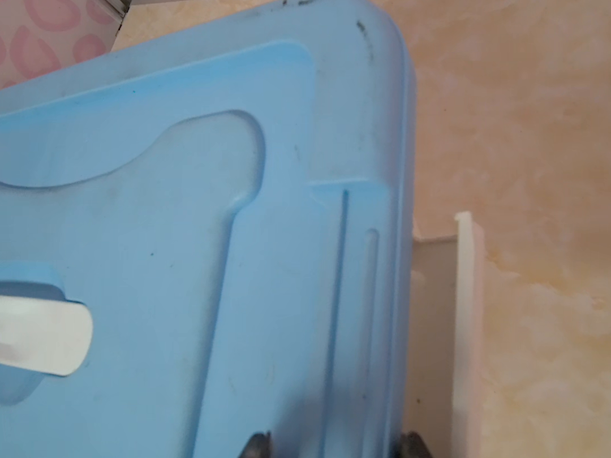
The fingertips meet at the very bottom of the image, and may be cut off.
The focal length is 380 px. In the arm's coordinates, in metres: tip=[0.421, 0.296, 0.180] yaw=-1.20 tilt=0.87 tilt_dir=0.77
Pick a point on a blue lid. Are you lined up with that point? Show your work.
Blue lid: at (180, 184)
Where the gripper would land if lowered straight down: (329, 455)
Error right in the picture ≈ -0.056 m
Error up in the picture ≈ 0.079 m
Picture right, in the arm's axes = (cos(yaw), sin(yaw)) = (cos(-1.20), sin(-1.20)) = (0.362, -0.932)
Picture up, in the arm's axes = (-sin(yaw), cos(yaw)) = (0.932, 0.362)
Move = error right × picture right + error up × picture up = -0.056 × (0.362, -0.932) + 0.079 × (0.932, 0.362) = (0.053, 0.081) m
New position = tip + move = (0.421, 0.296) + (0.053, 0.081) = (0.474, 0.377) m
Length of the move = √(0.053² + 0.081²) = 0.097 m
Lined up (within 0.02 m)? 0.097 ≥ 0.02, so no
